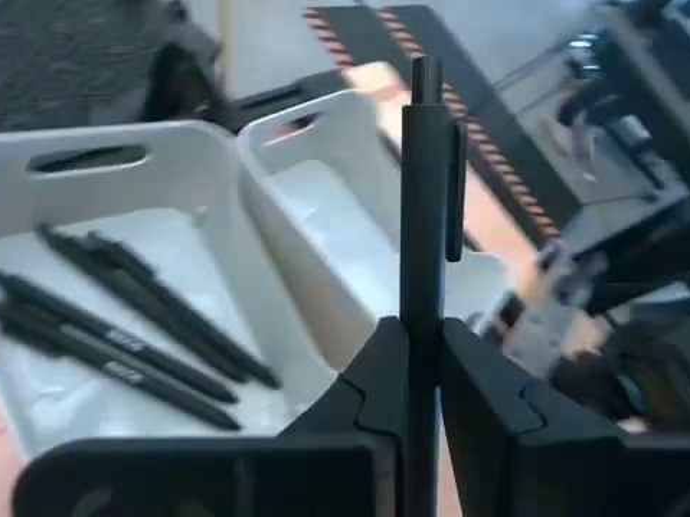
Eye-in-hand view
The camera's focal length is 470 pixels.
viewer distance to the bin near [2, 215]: 25 cm
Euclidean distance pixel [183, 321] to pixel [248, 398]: 6 cm
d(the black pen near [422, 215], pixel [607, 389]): 35 cm
